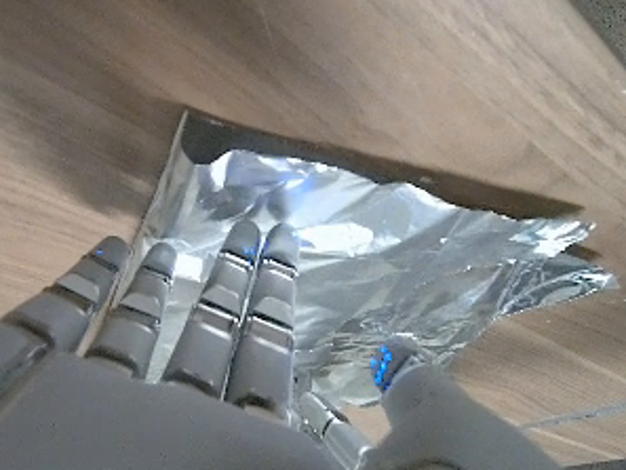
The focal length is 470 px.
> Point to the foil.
x=422, y=243
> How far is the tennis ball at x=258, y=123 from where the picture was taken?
not in view
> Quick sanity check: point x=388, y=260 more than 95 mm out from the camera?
yes
